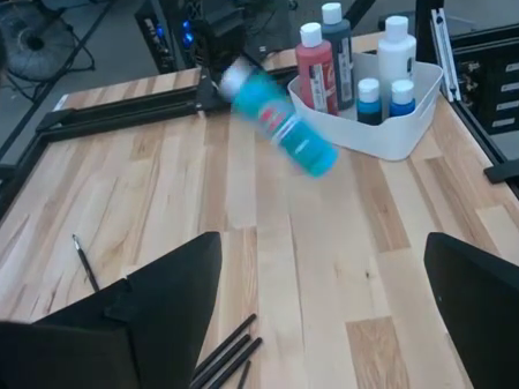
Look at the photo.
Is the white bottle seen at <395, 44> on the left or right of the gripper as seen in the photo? Right.
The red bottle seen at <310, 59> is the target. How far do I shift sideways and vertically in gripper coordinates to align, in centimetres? Right by 0.6 centimetres, up by 4.3 centimetres.
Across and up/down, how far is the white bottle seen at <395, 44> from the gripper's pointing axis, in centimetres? Right by 11.1 centimetres, up by 6.2 centimetres.
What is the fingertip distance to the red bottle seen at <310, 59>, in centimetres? 43.0 centimetres.
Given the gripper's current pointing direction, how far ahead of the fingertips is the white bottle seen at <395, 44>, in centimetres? 40.5 centimetres.
